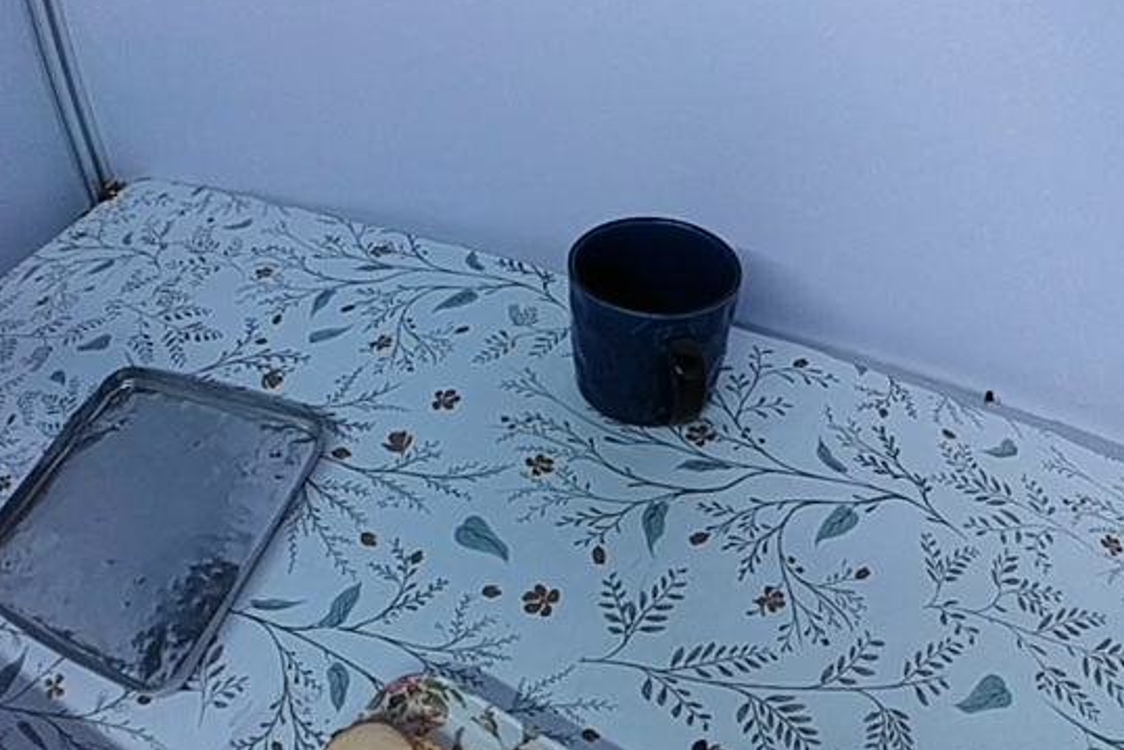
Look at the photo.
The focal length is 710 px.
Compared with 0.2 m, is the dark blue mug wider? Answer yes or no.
no
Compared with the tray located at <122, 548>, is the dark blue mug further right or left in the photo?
right
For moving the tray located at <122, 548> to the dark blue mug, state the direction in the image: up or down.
up
